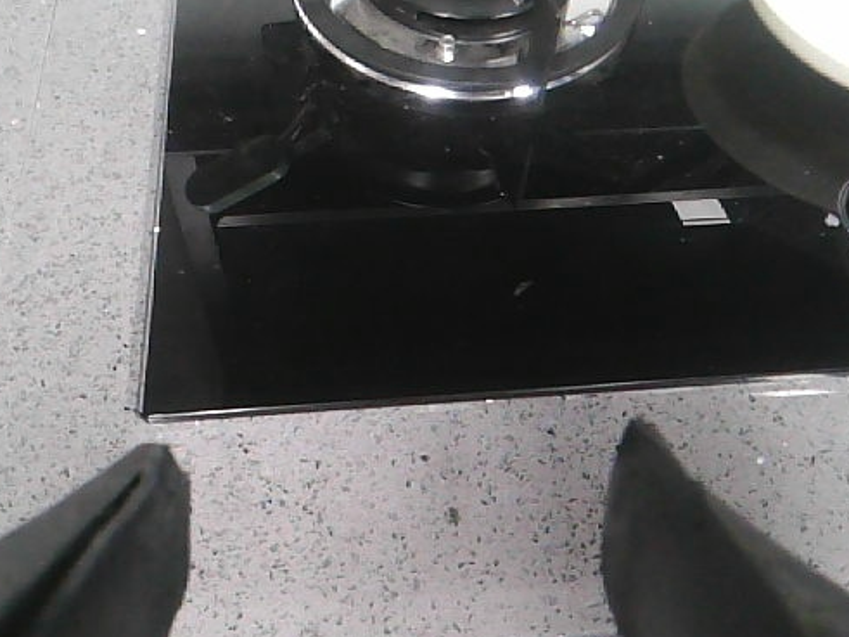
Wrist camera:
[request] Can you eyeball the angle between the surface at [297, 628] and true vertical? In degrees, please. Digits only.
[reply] 90
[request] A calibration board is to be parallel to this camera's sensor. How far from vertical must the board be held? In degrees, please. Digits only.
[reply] 57
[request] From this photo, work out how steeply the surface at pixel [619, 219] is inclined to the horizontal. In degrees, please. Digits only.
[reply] 1
